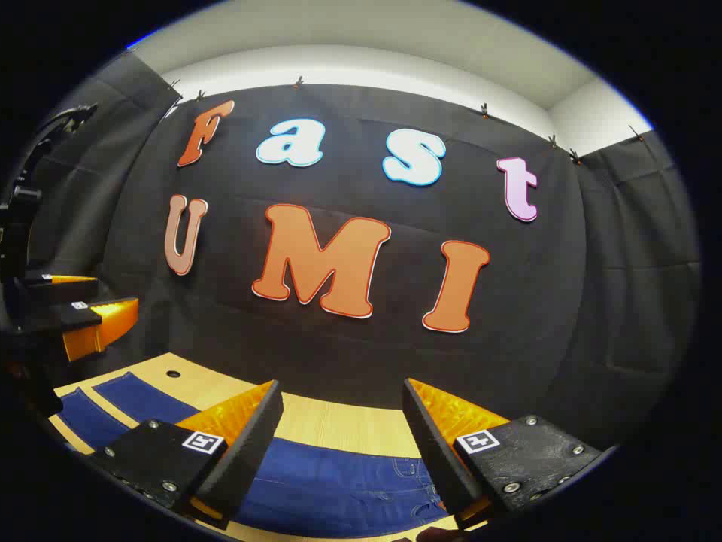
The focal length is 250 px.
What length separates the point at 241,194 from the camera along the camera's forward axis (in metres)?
0.622

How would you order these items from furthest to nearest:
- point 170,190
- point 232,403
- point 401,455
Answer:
point 170,190, point 401,455, point 232,403

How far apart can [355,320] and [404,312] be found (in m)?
0.143

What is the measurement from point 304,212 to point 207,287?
406 mm

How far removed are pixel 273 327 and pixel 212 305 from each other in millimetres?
222

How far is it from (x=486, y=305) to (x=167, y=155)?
130.6 centimetres

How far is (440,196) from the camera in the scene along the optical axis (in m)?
0.665

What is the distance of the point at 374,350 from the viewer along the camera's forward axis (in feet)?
2.247

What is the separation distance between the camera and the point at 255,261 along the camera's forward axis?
0.636 metres

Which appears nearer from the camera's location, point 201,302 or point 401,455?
point 401,455

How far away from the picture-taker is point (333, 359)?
684mm

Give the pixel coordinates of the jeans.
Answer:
(338, 482)

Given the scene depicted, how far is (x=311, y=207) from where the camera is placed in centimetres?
63.6

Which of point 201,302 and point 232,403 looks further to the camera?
point 201,302

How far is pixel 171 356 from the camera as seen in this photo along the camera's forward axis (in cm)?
66.5

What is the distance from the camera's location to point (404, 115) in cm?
65.4

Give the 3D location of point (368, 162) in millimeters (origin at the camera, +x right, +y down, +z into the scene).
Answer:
(29, -361, 646)

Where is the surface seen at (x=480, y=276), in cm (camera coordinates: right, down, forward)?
(37.5, 1.8, 68.5)
